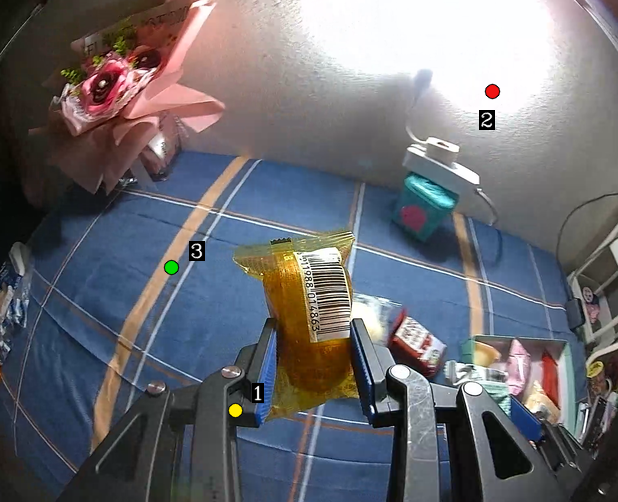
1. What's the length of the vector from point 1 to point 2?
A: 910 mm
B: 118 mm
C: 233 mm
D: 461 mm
D
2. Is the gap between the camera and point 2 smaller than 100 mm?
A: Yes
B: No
B
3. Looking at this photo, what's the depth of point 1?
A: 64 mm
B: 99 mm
A
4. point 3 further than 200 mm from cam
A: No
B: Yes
B
